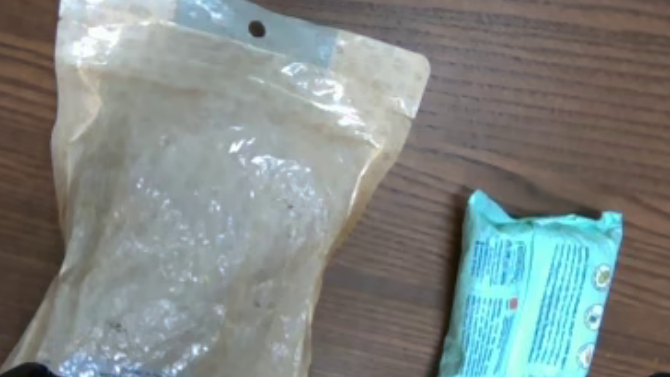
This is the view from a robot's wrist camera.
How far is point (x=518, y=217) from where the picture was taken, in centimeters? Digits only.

30.0

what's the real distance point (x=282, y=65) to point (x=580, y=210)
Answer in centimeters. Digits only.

16.8

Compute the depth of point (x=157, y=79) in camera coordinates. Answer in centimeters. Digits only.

24.9

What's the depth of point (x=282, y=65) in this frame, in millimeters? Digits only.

257

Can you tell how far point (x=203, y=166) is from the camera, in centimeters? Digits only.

24.6

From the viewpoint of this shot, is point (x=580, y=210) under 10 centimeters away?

No

